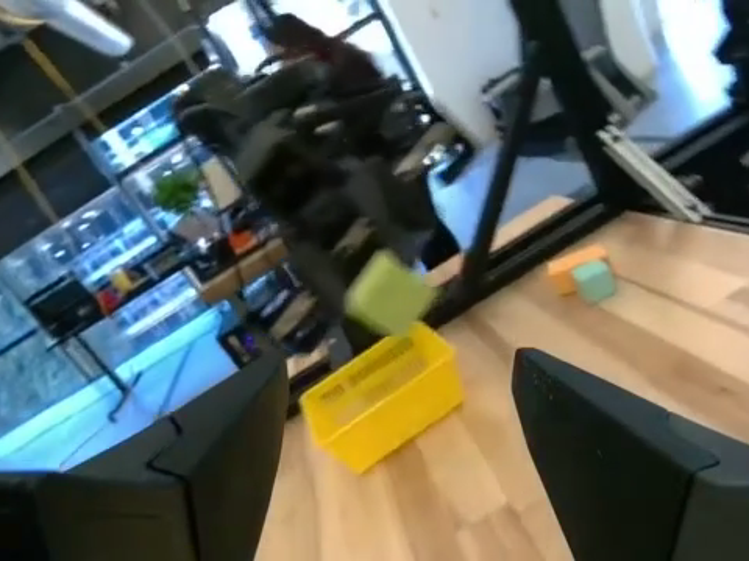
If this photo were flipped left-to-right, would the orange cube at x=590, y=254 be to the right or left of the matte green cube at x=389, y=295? left
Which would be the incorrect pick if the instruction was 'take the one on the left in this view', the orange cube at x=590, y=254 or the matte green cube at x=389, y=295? the orange cube
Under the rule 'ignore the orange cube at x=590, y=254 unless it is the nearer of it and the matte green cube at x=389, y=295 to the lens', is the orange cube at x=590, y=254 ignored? yes
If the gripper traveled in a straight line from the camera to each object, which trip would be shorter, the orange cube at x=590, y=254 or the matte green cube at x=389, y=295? the matte green cube
